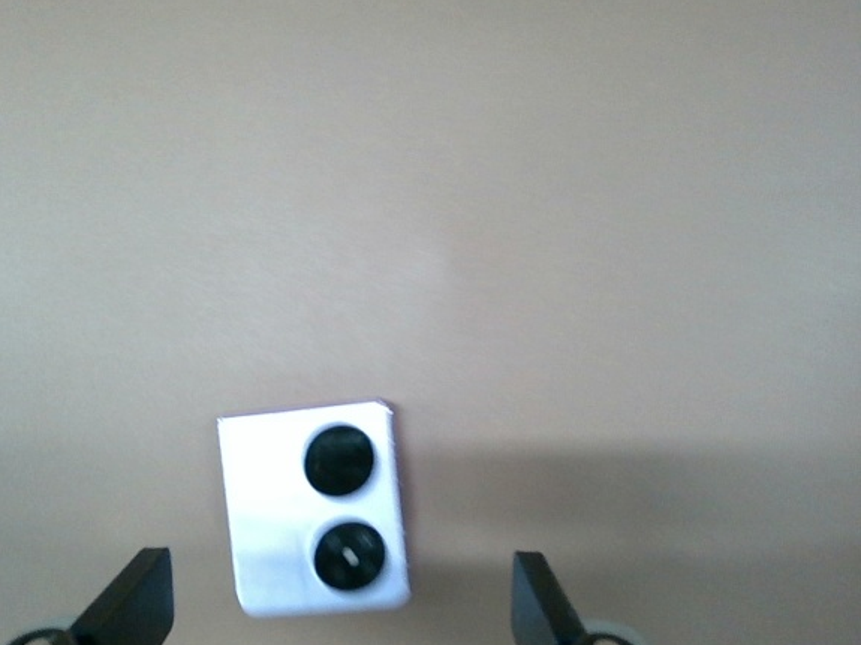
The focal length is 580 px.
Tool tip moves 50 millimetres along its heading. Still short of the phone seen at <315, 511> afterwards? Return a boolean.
True
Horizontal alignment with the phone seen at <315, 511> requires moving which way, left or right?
Left
